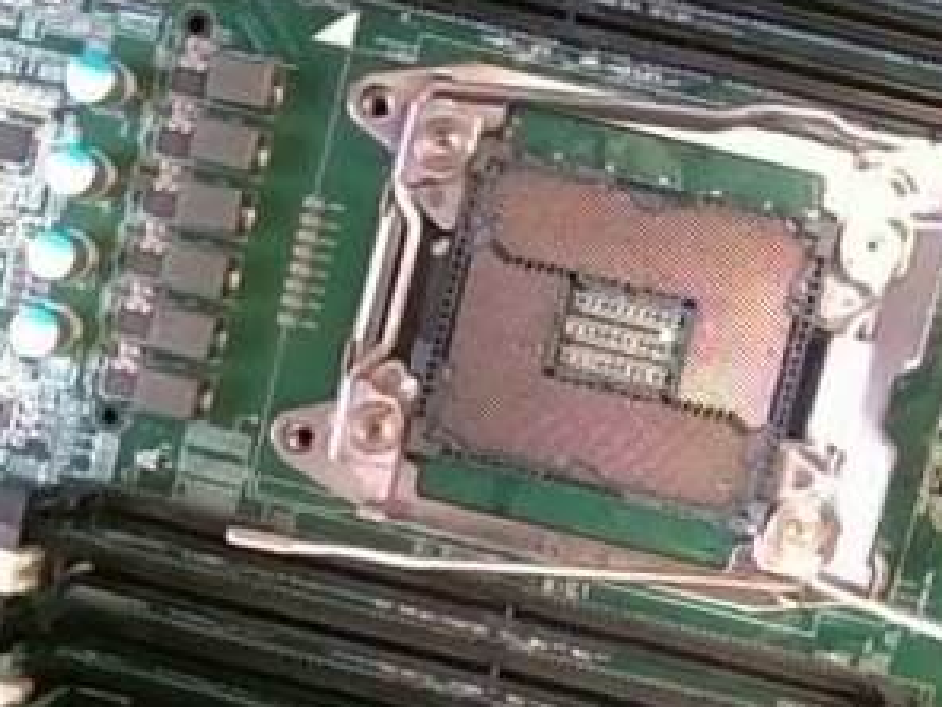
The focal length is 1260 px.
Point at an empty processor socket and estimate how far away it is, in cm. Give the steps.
Location: (622, 310)
Endpoints: (429, 296), (801, 379)
Apparent span = √((801 - 429)² + (379 - 296)²) = 381 px
Physical span ≈ 6.1 cm
Distance = focal length × physical span / apparent span = 1260 × 6.1 / 381 = 20.2 cm
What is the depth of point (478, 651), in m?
0.205
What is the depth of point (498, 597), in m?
0.204
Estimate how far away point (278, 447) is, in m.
0.206
